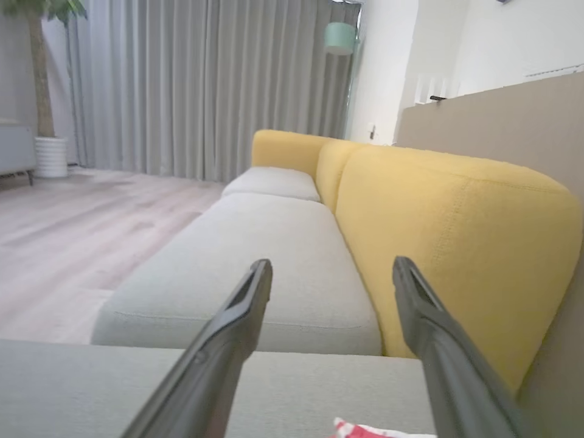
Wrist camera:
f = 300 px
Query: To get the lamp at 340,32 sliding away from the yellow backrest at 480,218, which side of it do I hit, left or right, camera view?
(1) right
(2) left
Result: 1
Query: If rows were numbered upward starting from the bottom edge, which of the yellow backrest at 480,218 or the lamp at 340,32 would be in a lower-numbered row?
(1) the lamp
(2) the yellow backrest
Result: 2
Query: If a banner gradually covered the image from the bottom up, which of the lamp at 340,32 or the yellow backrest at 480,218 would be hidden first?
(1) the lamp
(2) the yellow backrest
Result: 2
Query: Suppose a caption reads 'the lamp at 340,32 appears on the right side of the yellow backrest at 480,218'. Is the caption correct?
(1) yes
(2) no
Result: 2
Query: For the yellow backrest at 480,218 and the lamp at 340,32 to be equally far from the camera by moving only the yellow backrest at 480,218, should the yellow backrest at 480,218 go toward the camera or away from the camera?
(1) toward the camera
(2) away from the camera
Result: 2
